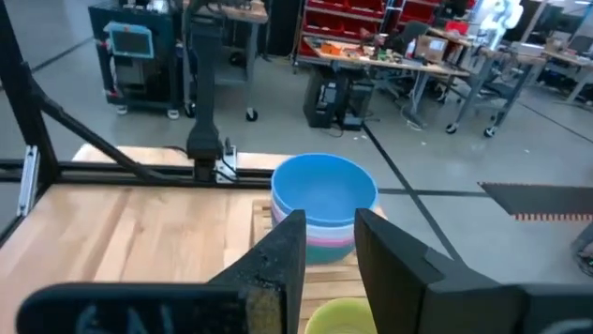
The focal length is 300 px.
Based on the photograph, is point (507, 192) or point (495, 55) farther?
point (495, 55)

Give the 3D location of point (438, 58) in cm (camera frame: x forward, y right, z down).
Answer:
(342.8, 162.6, -123.5)

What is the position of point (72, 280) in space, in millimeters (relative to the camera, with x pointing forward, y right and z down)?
(554, -412, 209)

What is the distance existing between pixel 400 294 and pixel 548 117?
6367mm

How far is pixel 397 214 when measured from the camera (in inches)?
88.94

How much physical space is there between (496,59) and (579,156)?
1.763m

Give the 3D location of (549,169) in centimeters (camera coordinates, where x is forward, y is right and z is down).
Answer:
(328.4, 279.7, 2.6)

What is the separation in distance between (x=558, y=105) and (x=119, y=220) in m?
7.198

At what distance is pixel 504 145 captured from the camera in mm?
3635

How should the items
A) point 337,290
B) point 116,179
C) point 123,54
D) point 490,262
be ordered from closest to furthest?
point 337,290 → point 116,179 → point 490,262 → point 123,54

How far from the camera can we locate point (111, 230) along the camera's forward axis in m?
0.664

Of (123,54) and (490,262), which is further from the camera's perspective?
(123,54)

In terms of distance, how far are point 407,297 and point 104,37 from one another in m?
3.134

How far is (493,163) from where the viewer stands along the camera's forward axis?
10.457 feet

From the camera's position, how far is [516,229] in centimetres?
230.6

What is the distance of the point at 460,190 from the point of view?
8.675 feet

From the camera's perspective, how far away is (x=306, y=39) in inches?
138.20

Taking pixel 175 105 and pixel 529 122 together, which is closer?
pixel 175 105

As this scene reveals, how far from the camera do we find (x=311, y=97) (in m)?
3.372

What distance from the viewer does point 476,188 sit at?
2727 mm

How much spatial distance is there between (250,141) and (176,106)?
783 mm

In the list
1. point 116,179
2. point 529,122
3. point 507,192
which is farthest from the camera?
point 529,122

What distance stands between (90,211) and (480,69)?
3.860 meters
